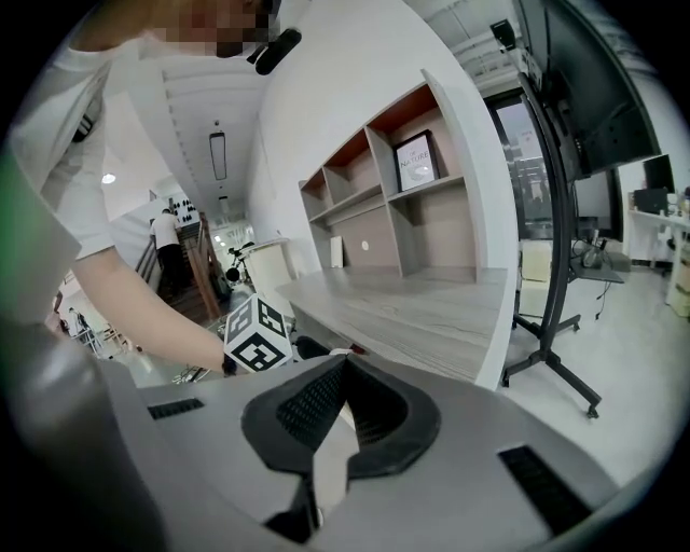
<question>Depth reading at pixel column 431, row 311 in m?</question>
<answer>around 0.315 m</answer>
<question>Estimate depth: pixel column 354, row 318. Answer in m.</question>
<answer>around 0.375 m</answer>
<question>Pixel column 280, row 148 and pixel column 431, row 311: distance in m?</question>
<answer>around 1.806 m</answer>
